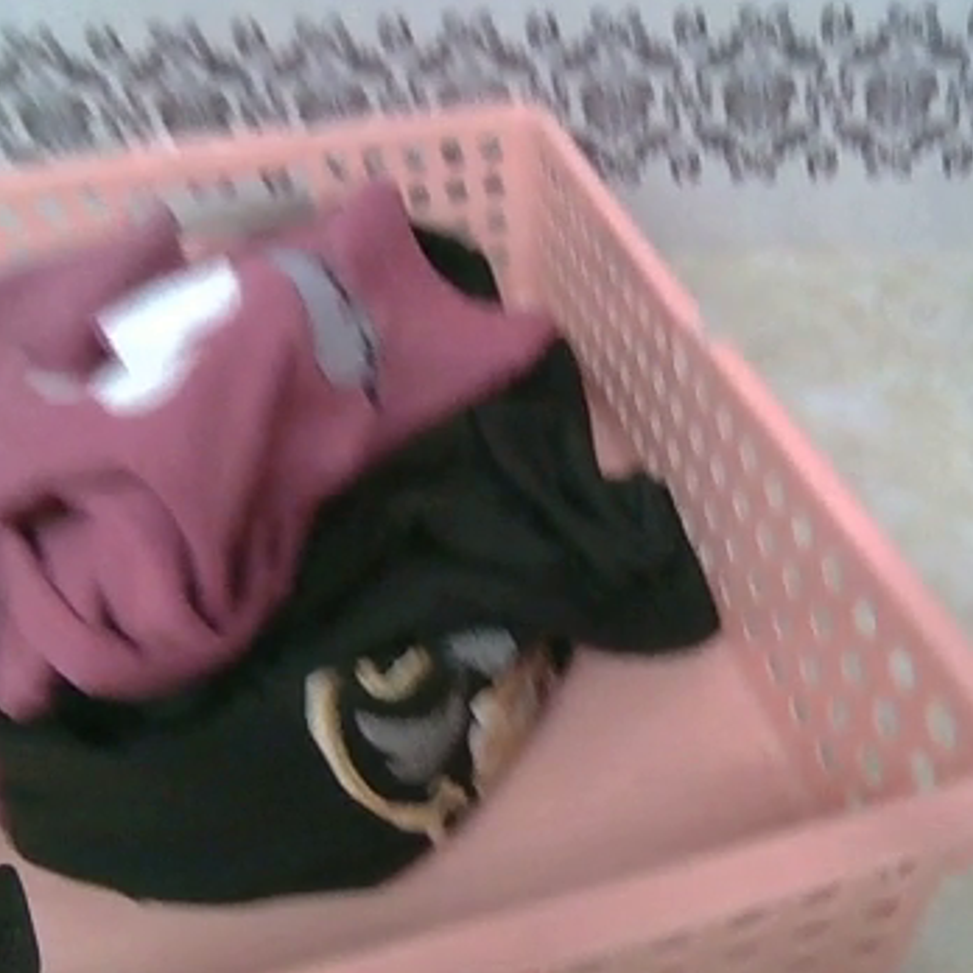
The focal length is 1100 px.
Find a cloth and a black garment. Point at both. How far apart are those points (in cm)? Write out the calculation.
Cloth: pixel (71, 465), depth ≈ 19.6 cm
Black garment: pixel (208, 789), depth ≈ 23.3 cm
Gap across the image ≈ 6.9 cm
Depth gap = 23.3 - 19.6 = 3.7 cm
Distance = sqrt(gap across the image^2 + depth gap^2) = sqrt(6.9^2 + 3.7^2) = 7.8 cm
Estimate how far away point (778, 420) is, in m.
0.261
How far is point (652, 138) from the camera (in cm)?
47.2
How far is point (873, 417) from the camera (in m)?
0.400
